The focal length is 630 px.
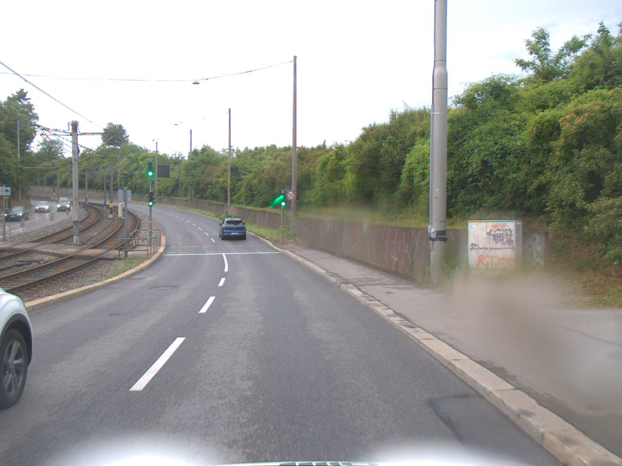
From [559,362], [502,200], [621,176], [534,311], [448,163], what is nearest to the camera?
[559,362]

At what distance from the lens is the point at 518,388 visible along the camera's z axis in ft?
18.7

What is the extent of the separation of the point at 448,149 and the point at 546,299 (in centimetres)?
673

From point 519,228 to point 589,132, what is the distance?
2.46 m

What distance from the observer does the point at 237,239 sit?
43.2 metres

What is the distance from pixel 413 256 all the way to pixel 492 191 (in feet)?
9.50

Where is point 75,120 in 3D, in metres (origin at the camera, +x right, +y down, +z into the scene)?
(-14.43, -6.58, 38.12)

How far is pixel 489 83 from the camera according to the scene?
17601 millimetres

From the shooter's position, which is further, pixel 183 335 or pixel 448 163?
pixel 448 163

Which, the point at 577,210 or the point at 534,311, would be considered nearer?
the point at 534,311

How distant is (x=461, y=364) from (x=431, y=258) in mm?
9589

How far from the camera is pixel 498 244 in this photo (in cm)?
1450

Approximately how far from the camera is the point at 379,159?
86.6ft

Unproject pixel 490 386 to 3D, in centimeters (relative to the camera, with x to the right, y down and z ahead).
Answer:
(168, 136, 590)

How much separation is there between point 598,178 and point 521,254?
288cm

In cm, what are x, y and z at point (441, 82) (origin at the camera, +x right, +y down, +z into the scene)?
(319, -350, 1537)

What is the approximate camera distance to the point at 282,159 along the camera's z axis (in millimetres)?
59474

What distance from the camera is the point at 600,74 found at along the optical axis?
1798cm

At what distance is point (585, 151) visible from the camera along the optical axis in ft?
44.6

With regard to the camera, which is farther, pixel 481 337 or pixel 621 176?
pixel 621 176

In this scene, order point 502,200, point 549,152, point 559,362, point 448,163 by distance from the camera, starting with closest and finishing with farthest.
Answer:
point 559,362 → point 549,152 → point 502,200 → point 448,163

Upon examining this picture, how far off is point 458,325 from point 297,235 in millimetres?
32552

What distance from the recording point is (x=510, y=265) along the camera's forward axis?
14.3m
